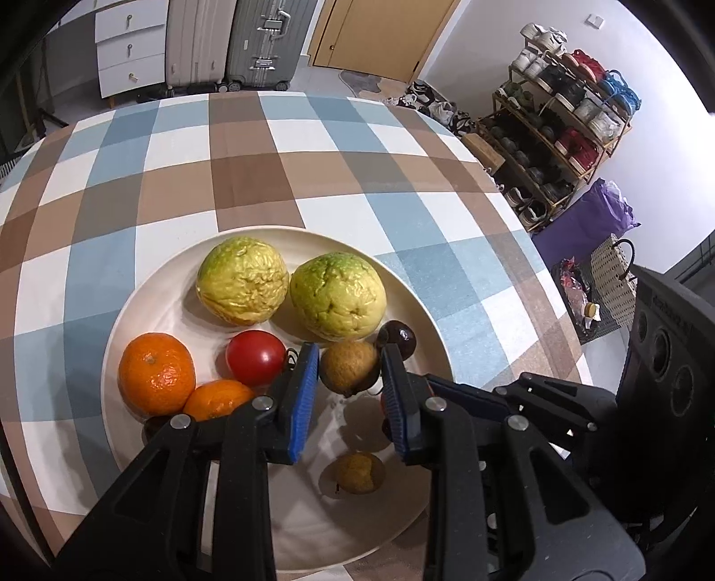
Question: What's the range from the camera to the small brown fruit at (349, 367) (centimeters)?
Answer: About 11.2 centimeters

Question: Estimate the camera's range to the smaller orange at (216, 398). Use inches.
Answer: About 3.9 inches

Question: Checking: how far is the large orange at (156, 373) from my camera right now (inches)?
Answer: About 3.7 inches

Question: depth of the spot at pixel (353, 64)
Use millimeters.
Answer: About 1581 millimeters

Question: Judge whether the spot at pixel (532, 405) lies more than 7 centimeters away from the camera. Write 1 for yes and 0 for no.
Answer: 1

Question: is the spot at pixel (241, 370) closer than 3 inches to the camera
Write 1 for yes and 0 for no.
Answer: 0

